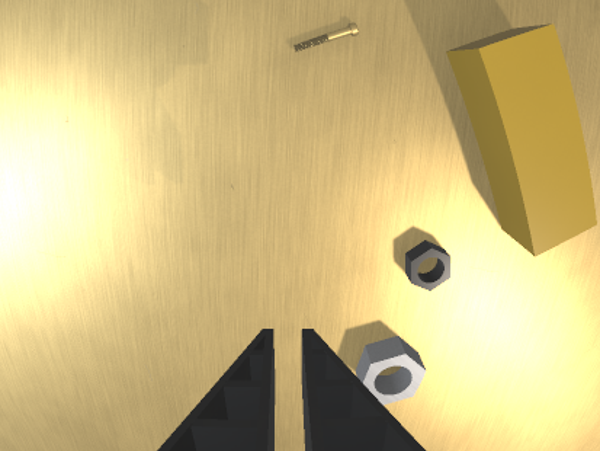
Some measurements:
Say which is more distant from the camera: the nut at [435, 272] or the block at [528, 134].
nut
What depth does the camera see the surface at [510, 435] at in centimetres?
20.6
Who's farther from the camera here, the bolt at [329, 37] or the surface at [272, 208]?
surface at [272, 208]
